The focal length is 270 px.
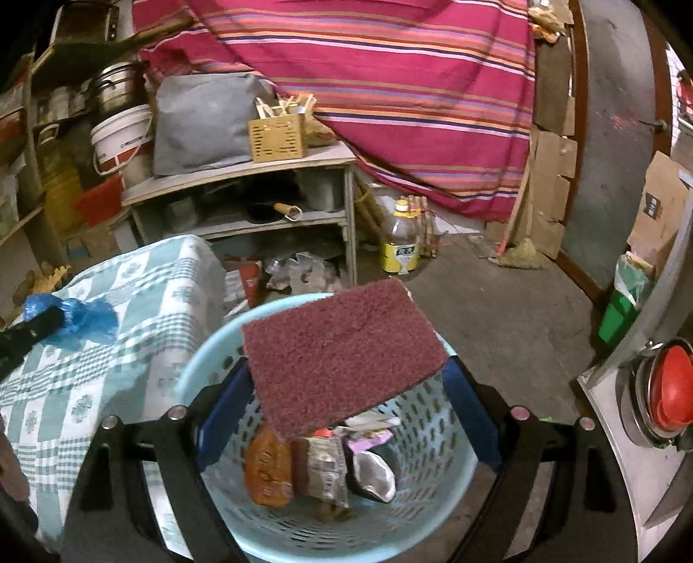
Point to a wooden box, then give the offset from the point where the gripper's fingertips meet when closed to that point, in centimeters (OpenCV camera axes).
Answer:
[277, 137], offset (-19.3, -44.1, 50.7)

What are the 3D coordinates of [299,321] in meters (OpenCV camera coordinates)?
(-0.022, 0.017, 0.118)

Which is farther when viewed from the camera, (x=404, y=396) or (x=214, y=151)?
(x=214, y=151)

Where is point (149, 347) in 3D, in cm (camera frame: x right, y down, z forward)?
(-23.0, 7.4, 24.1)

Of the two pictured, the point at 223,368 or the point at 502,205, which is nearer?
the point at 223,368

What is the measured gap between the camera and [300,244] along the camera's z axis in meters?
1.01

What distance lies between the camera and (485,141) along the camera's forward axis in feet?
3.21

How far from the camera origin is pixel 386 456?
307 millimetres

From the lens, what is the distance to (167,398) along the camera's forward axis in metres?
0.19

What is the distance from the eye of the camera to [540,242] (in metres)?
1.21

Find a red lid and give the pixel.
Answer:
[671,386]

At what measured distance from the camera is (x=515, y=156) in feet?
3.44

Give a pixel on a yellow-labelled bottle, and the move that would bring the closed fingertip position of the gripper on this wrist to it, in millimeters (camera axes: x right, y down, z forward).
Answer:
[401, 243], offset (209, -198, 895)

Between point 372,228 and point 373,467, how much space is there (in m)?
0.94

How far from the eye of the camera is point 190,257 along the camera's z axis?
0.40 meters

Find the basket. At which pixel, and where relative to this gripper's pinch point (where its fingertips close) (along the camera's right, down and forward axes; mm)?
[442,442], offset (82, 103, 65)

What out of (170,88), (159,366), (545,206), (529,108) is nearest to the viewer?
(159,366)

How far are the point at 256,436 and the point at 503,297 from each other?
3.529 feet

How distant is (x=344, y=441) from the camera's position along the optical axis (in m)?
0.29

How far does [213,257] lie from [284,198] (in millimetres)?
419

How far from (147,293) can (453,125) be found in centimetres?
119.0
